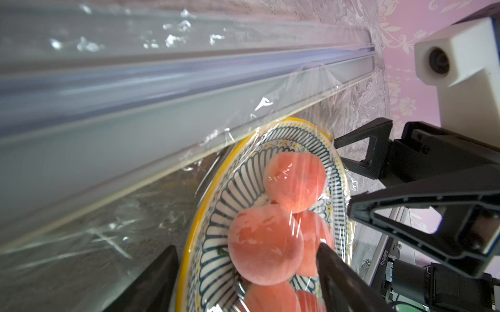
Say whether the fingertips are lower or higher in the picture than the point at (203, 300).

higher

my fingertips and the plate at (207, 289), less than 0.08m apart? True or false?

true

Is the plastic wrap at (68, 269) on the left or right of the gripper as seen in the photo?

left

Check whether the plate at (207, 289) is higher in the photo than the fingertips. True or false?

false

